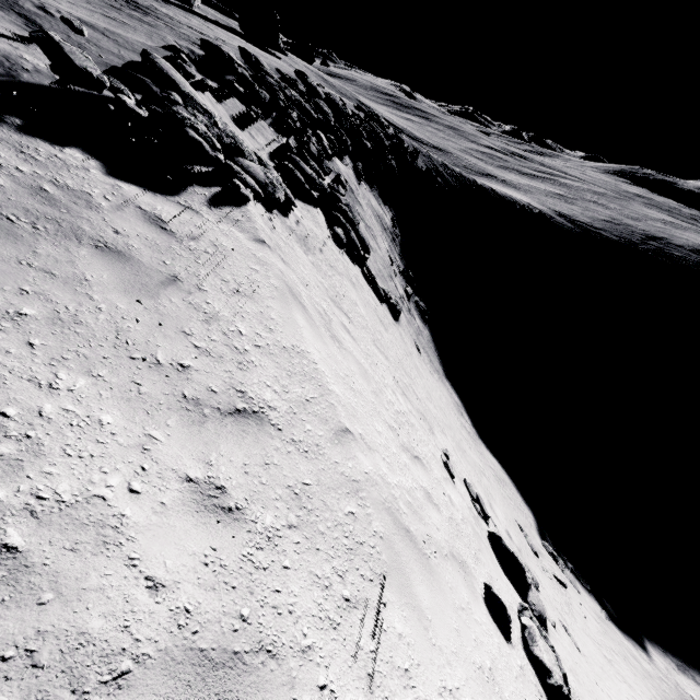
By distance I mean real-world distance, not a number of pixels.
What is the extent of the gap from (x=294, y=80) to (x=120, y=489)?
84.0 ft

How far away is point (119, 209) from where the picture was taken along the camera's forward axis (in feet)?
15.9

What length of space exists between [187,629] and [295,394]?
271cm

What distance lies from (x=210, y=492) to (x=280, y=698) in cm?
151

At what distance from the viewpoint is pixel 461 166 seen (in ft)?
236

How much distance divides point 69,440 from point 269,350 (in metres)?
2.56

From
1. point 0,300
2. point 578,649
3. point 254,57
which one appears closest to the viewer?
point 0,300

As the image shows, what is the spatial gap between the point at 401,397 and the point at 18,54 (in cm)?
1058

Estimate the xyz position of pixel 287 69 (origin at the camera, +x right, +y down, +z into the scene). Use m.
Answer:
(-4.74, -21.13, 26.36)

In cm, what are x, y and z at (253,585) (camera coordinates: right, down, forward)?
(-76, 185, 274)

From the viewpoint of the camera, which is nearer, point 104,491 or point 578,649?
point 104,491

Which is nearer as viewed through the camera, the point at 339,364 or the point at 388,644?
the point at 388,644

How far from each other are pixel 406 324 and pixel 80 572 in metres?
17.7

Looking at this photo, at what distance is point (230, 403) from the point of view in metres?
3.90

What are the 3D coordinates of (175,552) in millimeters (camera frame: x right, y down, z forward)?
(-1269, 1476, 2547)

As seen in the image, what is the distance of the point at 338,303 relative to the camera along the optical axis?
965 centimetres

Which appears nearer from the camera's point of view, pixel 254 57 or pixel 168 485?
pixel 168 485

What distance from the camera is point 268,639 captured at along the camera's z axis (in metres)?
2.54

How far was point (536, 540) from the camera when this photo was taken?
18578 mm

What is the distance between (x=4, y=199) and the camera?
12.4 feet

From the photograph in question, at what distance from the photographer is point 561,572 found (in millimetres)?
18062

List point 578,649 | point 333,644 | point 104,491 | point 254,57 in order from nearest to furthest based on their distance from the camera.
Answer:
point 104,491 < point 333,644 < point 578,649 < point 254,57

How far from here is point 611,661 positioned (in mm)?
15070
